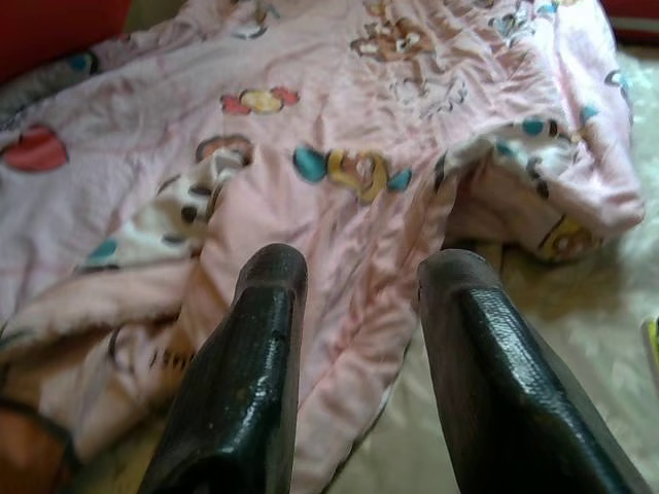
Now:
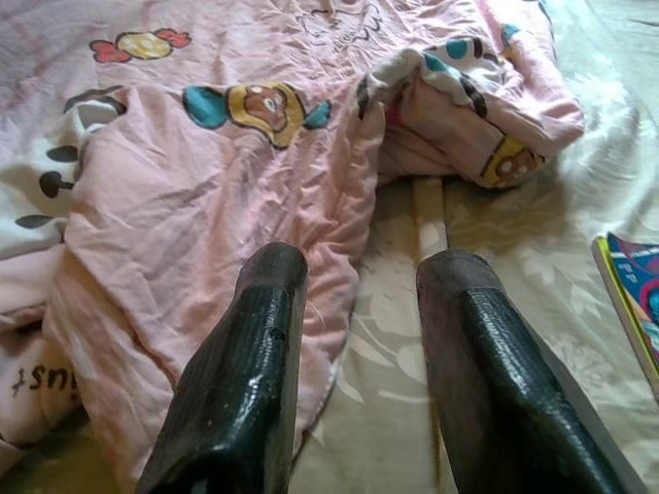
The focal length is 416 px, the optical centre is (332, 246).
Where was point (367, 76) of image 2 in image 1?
[445, 156]
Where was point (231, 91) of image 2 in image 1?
[330, 155]
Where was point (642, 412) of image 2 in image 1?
out of view
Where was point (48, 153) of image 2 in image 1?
[189, 191]
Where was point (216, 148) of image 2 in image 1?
[314, 200]
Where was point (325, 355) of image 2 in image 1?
[380, 382]
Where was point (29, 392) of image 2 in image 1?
[159, 370]
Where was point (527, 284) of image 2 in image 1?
[570, 352]
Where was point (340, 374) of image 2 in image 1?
[390, 399]
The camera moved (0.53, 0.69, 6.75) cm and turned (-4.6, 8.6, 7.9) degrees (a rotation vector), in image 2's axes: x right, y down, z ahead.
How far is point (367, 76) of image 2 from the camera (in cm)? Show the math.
Same point in image 1: (445, 156)
Lens distortion: small
Corrected for the turn = (445, 156) rotated by (4.6, -8.6, -7.9) degrees = (366, 113)
Disparity in y = 113 - 76 = 37 px
Pixels from centre = 113 - 246 = -133 px
Depth = (focal length · move down - pixels from centre · move ahead) / disparity = (416 · 0.69 - (-133) · 6.75) / 37 = (287.04 - (-897.75)) / 37 = 1184.79 / 37 = 32.0 cm
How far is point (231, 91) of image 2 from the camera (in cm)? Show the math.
Same point in image 1: (330, 155)
Lens distortion: small
Corrected for the turn = (330, 155) rotated by (4.6, -8.6, -7.9) degrees = (251, 123)
Disparity in y = 123 - 91 = 32 px
Pixels from centre = 123 - 246 = -123 px
Depth = (focal length · move down - pixels from centre · move ahead) / disparity = (416 · 0.69 - (-123) · 6.75) / 32 = (287.04 - (-830.25)) / 32 = 1117.29 / 32 = 34.9 cm
